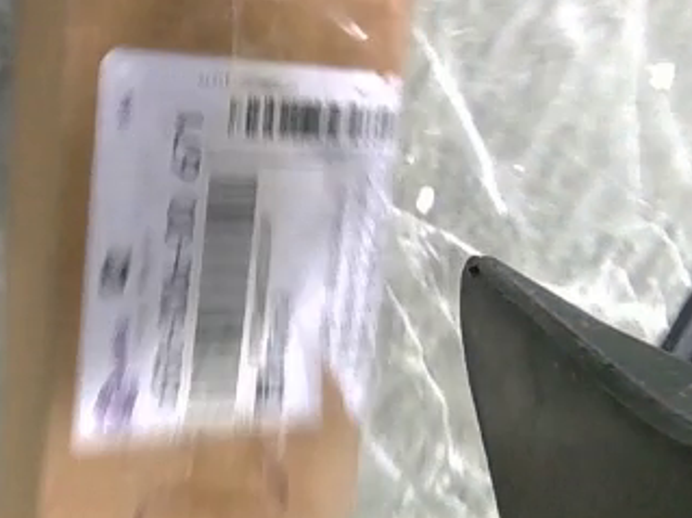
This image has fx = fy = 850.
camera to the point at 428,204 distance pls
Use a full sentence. The depth of the point at 428,204 is 27.8 cm.
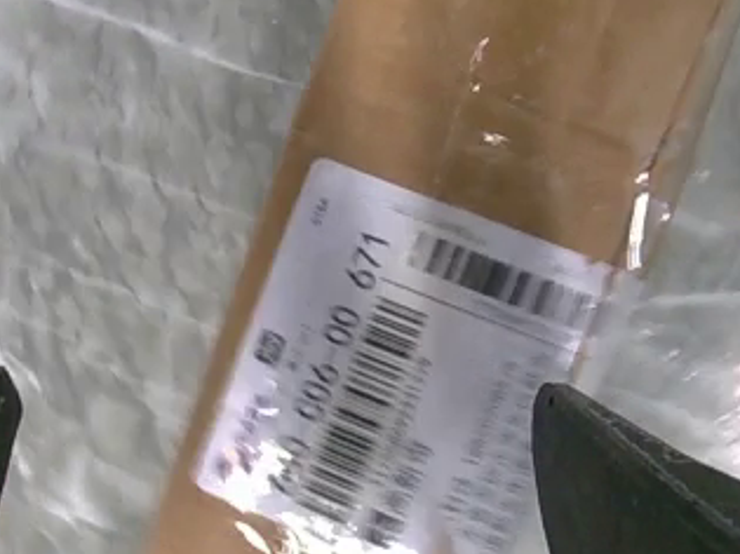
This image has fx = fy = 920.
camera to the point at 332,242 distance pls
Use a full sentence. The depth of the point at 332,242 is 19.0 cm.
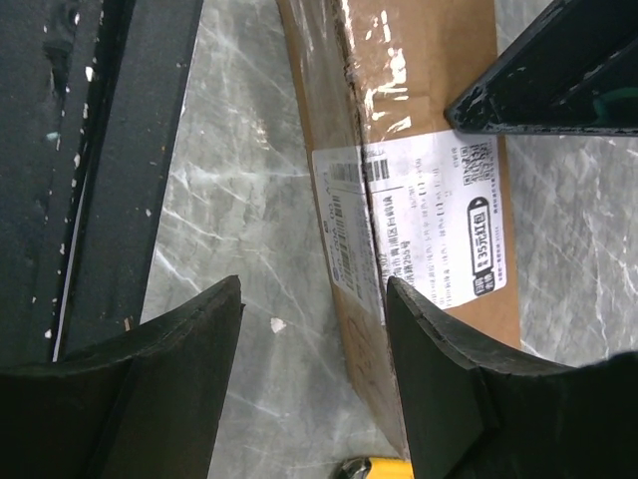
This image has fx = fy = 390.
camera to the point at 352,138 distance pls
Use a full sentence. The depth of the point at 352,138 is 15.3 cm.
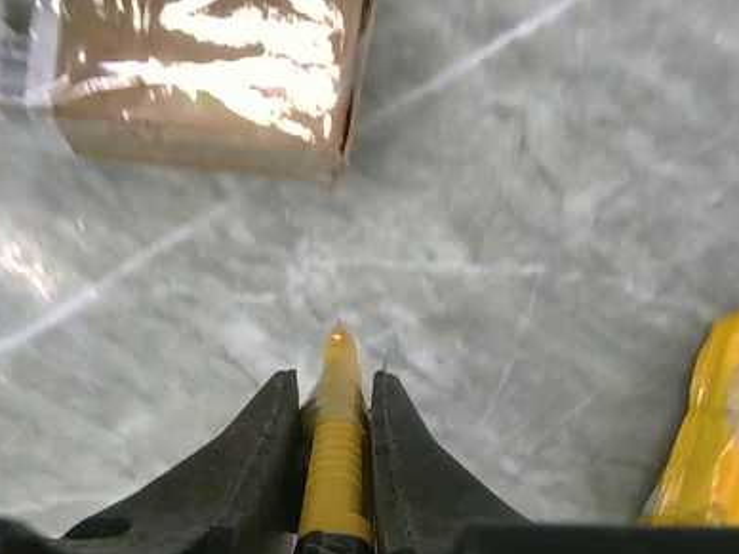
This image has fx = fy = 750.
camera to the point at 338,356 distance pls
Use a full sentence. The depth of the point at 338,356 is 17.5 cm.
